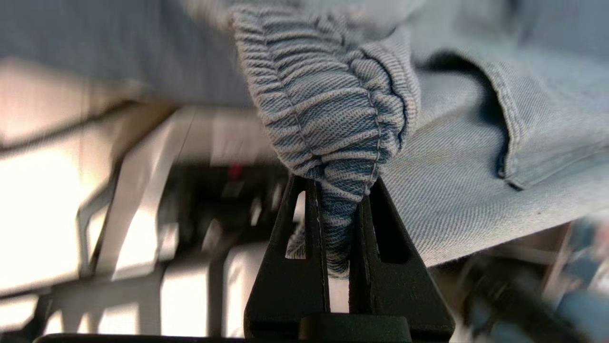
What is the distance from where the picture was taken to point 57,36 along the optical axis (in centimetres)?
25.8

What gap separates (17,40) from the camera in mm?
254

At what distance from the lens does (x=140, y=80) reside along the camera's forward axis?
30.5cm

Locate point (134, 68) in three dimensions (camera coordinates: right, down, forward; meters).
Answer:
(-0.160, -0.102, 0.294)

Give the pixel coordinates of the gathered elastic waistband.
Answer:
(332, 124)

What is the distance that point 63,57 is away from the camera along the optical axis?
0.272 meters

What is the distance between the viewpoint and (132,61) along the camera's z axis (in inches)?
11.35

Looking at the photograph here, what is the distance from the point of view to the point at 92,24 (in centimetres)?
25.8

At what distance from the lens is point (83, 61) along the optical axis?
0.912 feet

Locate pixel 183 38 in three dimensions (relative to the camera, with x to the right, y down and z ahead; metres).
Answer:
(-0.112, -0.128, 0.289)

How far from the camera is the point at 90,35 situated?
26.4cm
